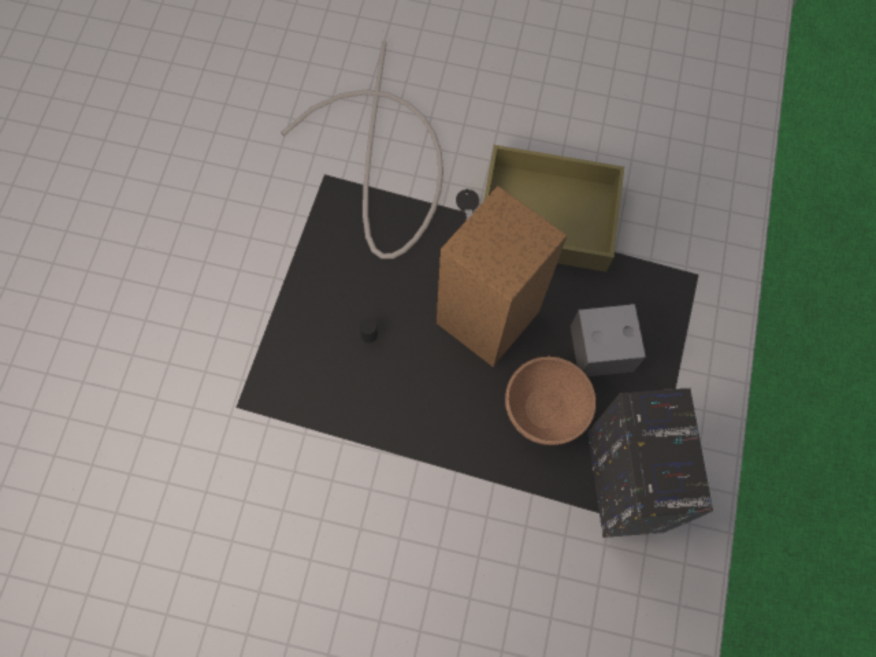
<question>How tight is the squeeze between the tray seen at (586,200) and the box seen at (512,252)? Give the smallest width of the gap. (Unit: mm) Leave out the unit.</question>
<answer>24</answer>
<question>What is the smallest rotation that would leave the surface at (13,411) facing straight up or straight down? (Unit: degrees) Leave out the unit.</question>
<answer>0</answer>
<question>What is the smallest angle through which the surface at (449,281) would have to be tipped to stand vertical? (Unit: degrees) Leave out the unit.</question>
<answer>0</answer>
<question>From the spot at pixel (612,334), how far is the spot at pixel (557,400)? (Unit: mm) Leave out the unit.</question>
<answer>93</answer>
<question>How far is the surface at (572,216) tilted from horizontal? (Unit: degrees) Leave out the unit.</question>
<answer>0</answer>
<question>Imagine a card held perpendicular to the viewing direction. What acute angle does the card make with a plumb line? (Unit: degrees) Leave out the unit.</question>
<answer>70</answer>
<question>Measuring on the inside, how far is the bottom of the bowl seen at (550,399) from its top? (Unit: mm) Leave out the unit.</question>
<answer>36</answer>
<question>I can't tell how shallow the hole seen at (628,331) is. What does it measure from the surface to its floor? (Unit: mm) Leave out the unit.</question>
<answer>7</answer>
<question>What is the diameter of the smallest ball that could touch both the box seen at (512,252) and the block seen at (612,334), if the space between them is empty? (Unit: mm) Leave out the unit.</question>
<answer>39</answer>
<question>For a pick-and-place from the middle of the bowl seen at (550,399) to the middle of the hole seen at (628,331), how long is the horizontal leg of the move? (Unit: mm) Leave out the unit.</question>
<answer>110</answer>
